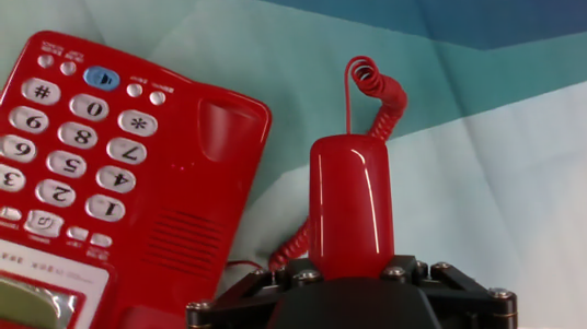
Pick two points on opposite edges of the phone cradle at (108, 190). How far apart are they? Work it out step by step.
Physical size ~ 15.4 cm
Opposite edges: (69, 307), (152, 64)
Size in the image = sqrt((152 - 69)**2 + (307 - 64)**2) = 257 px
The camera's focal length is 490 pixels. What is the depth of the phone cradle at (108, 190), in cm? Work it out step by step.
Distance = focal length * physical size / size in the image = 490 * 15.4 / 257 = 29.4 cm
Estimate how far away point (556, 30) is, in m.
0.362
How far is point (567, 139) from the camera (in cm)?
37.0
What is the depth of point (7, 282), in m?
0.288
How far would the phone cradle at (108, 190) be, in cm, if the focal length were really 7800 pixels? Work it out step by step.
Distance = focal length * physical size / size in the image = 7800 * 15.4 / 257 = 467.4 cm
